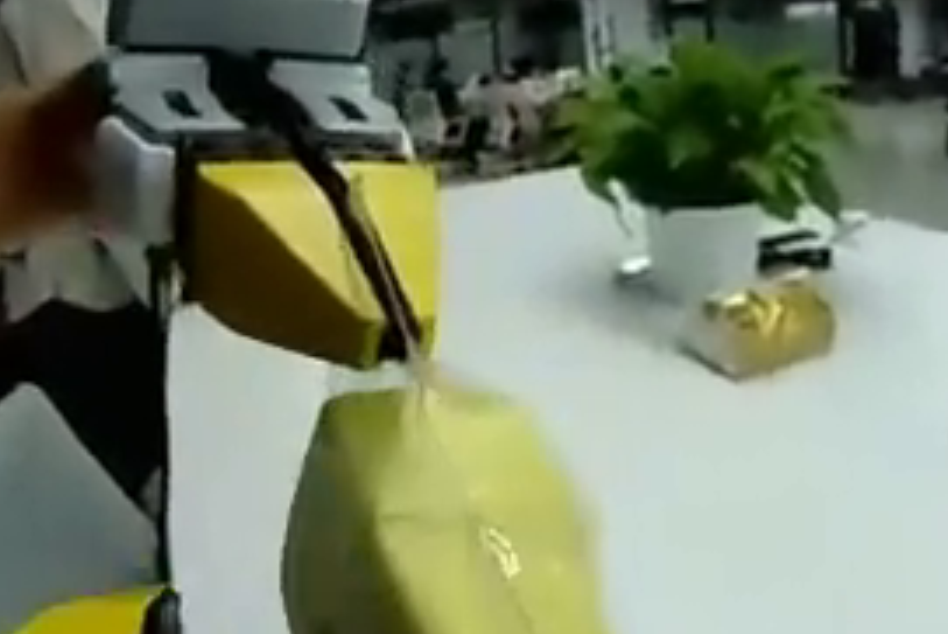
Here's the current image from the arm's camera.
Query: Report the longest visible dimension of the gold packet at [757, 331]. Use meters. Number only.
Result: 0.153
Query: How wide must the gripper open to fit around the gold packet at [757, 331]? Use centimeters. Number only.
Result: 8.6
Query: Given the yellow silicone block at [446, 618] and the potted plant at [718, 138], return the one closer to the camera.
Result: yellow silicone block
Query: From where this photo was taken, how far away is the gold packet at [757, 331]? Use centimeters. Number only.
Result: 69.9
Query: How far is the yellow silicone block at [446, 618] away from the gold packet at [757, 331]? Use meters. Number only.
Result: 0.638
